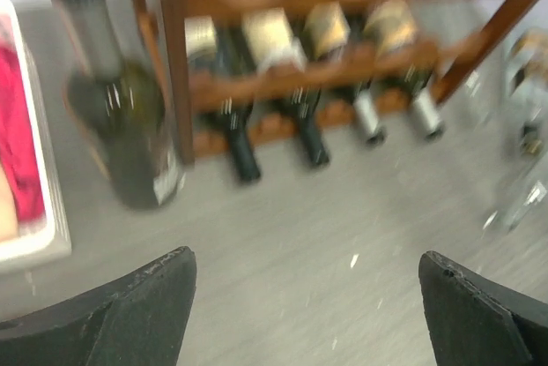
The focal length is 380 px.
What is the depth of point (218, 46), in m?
0.473
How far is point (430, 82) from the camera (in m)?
0.603
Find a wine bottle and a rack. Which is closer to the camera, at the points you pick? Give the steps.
Wine bottle: pixel (114, 93), depth ~ 27.7 cm
Rack: pixel (199, 91), depth ~ 36.9 cm
Comparison: 27.7 < 36.9
Closer to the camera: wine bottle
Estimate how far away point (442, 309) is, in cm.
12.1
